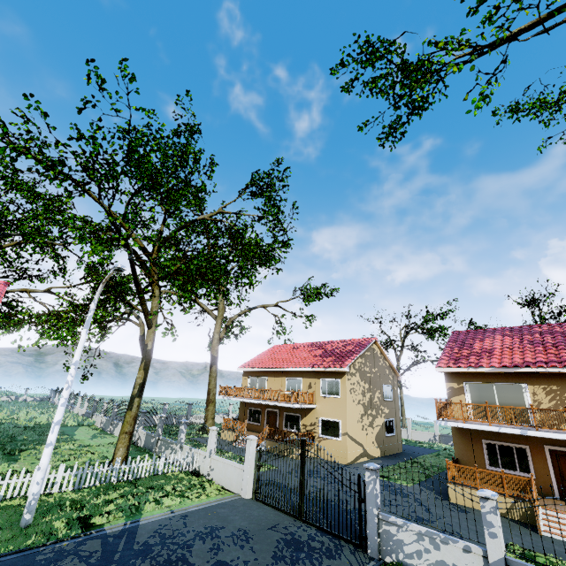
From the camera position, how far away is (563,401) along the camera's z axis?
46.4ft

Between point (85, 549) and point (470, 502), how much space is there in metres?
16.3

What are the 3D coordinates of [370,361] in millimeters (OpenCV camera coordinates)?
(8003, 7191, 26000)

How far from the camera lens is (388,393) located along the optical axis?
27484 millimetres

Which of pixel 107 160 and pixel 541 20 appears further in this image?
pixel 541 20

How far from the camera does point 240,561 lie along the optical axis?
326 inches

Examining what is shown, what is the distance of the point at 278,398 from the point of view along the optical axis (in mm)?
23000

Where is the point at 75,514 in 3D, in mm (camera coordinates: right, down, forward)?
(-7328, 8172, 10000)

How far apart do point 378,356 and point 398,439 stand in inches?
312

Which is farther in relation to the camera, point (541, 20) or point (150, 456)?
point (150, 456)

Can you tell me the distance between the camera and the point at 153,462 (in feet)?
47.8

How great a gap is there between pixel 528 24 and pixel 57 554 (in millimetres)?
29379

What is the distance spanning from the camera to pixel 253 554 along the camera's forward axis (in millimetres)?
8633

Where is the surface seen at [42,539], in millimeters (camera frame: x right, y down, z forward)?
(-7232, 7683, 8492)

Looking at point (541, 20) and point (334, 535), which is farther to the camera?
point (541, 20)

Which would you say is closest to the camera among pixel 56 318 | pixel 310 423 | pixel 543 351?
pixel 543 351

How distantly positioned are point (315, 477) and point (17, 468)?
1562 centimetres

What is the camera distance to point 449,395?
17500mm

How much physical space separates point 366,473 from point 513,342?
14.3 metres

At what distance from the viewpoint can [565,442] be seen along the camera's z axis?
13.7 m

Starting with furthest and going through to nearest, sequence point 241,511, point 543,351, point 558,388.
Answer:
point 543,351, point 558,388, point 241,511

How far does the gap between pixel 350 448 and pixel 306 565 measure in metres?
14.2

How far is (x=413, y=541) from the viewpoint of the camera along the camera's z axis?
852 centimetres
